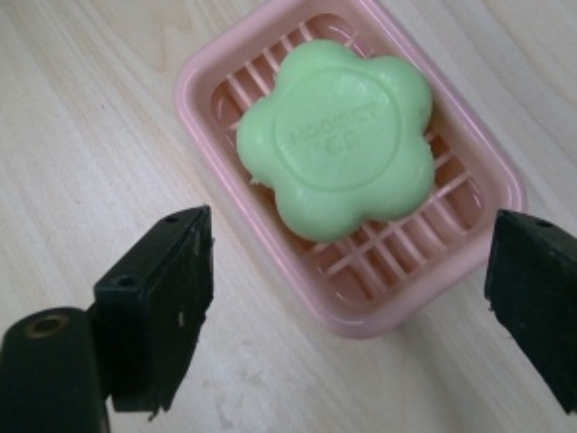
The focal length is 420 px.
Prompt: With the green flower-shaped soap at 339,135 as the goal, is the required motion of the pink slatted soap dish at 220,66 to the left or to the right in the image?
A: right B: left
Response: A

Prompt: Is the width of the green flower-shaped soap at 339,135 larger than 35 mm?
A: Yes B: No
Response: A

Prompt: On the screen, to get to the green flower-shaped soap at 339,135, which vertical direction does the pink slatted soap dish at 220,66 need to take?
A: up B: down
Response: B

